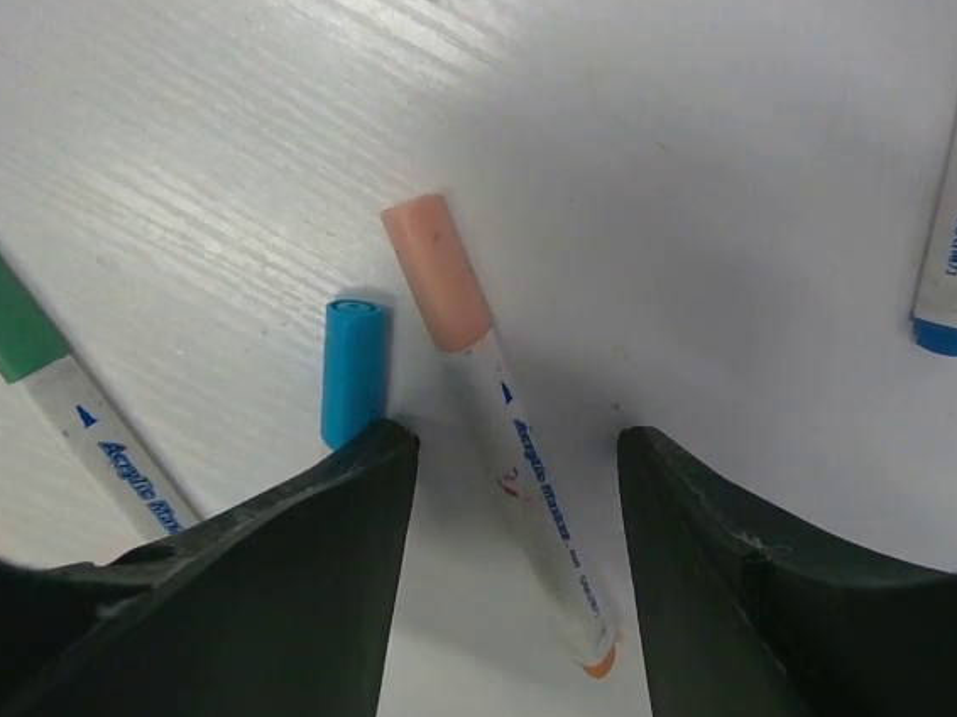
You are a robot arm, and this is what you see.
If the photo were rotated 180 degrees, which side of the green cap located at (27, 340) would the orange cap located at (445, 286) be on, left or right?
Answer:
left
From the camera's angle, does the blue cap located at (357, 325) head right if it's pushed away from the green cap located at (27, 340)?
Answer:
yes
